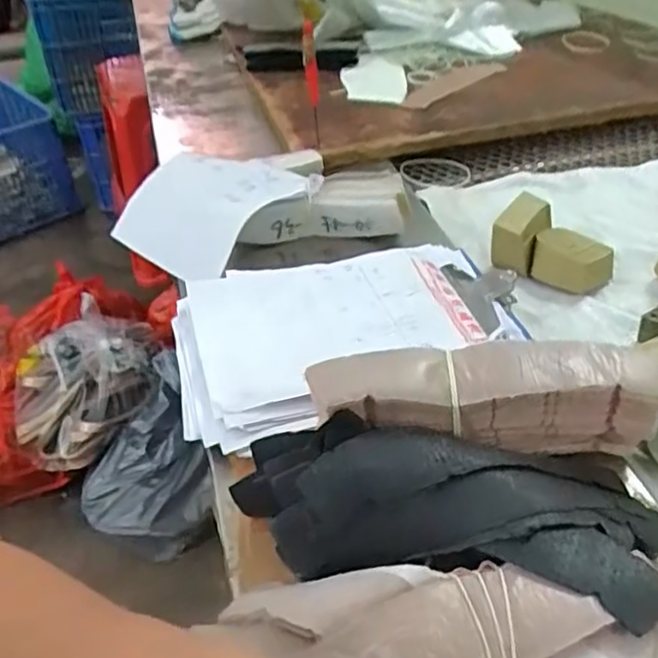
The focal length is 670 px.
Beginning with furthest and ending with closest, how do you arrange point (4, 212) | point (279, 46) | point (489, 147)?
point (4, 212) → point (279, 46) → point (489, 147)

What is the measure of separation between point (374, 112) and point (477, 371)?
19.22 inches

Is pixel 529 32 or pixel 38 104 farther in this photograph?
pixel 38 104

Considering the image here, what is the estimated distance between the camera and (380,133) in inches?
27.94

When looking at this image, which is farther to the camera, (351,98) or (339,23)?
(339,23)

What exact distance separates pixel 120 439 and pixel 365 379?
938mm

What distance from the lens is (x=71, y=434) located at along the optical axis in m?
1.177

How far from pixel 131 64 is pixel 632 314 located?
4.724 feet

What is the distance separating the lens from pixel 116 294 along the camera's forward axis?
1502 millimetres

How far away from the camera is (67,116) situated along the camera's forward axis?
78.94 inches

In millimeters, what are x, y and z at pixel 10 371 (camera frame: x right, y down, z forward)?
(-619, 83, 1307)

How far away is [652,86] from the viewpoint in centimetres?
78.9

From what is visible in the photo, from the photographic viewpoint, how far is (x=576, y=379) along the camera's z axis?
1.106 ft

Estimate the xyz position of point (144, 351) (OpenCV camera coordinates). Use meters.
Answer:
(-0.348, 0.043, 1.263)

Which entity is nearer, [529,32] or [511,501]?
[511,501]

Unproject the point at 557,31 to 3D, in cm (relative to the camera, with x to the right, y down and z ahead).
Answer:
(32.1, -41.8, 93.4)

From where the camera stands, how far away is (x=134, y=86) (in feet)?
5.228

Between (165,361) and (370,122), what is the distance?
0.679 metres

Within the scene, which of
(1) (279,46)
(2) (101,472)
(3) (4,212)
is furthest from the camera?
(3) (4,212)

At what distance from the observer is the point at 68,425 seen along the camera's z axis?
117.8 cm

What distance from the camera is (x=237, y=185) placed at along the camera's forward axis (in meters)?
0.578

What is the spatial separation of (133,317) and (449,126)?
0.912 m

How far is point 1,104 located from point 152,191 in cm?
191.5
